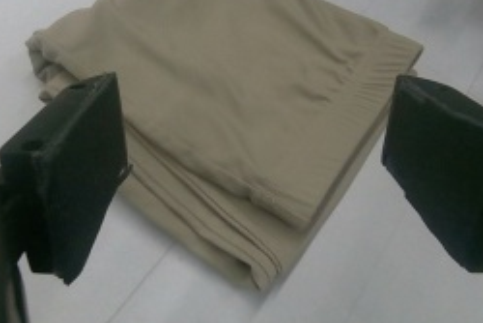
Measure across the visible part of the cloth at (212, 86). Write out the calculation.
Physical size ≈ 17.6 cm
Edges: (93, 5), (351, 180)
Size in pixels = √((351 − 93)² + (180 − 5)²) = 312 px
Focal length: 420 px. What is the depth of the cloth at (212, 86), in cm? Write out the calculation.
Depth = focal length × physical size / size in pixels = 420 × 17.6 / 312 = 23.7 cm
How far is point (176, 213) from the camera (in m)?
0.209
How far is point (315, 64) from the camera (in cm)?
25.8
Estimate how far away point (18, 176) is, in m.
0.075
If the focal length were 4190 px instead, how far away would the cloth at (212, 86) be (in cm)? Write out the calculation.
Depth = focal length × physical size / size in pixels = 4190 × 17.6 / 312 = 236.4 cm
